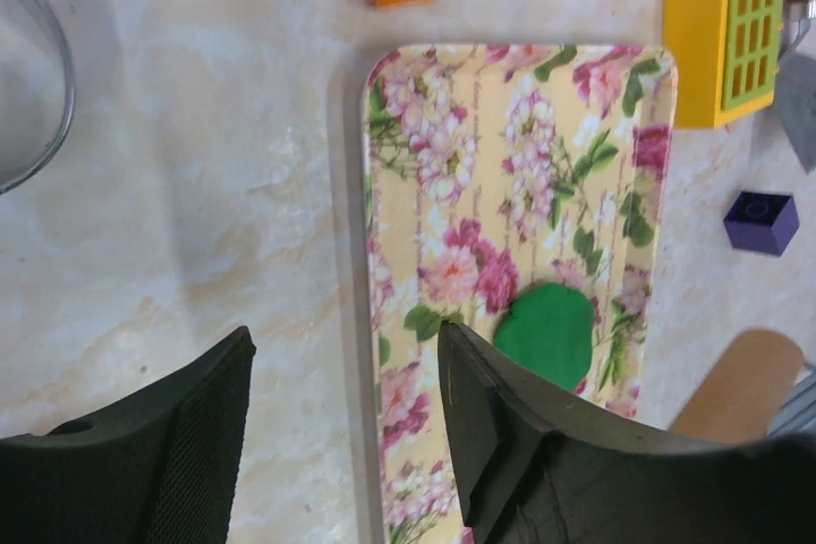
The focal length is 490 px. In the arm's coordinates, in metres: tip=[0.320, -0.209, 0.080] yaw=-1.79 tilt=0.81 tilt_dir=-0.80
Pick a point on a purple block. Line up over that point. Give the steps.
Purple block: at (759, 222)
Going straight down, the gripper lands at: (275, 288)
Offset right in the image ≈ 0.375 m
Offset up in the image ≈ 0.009 m
Image right, in the arm's axes = (cos(yaw), sin(yaw)) = (cos(-1.79), sin(-1.79)) = (-0.217, -0.976)
Image up, in the arm's axes = (-sin(yaw), cos(yaw)) = (0.976, -0.217)
Move = offset right × image right + offset up × image up = 0.375 × (-0.217, -0.976) + 0.009 × (0.976, -0.217) = (-0.073, -0.368) m
New position = tip + move = (0.320, -0.209) + (-0.073, -0.368) = (0.247, -0.577) m
Length of the move = √((-0.073)² + (-0.368)²) = 0.375 m
Already lined up (within 0.02 m)? 0.375 ≥ 0.02, so no
